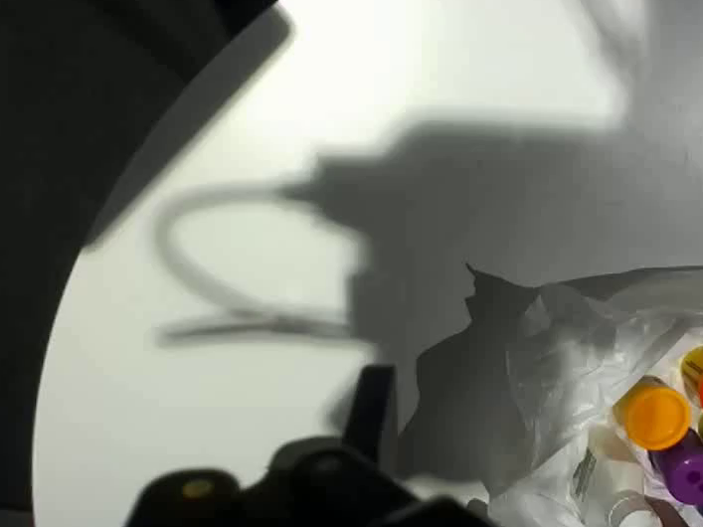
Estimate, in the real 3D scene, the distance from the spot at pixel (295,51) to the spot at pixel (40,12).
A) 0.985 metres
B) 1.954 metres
A) 0.985 metres
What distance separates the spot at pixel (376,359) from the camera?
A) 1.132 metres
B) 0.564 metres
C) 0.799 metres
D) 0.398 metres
B) 0.564 metres
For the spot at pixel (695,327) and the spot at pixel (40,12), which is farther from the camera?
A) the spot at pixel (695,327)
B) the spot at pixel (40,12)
B) the spot at pixel (40,12)
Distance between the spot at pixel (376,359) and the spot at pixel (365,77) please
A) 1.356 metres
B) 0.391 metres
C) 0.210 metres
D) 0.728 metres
C) 0.210 metres
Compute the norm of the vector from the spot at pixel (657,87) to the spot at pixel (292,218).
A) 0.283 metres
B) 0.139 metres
A) 0.283 metres
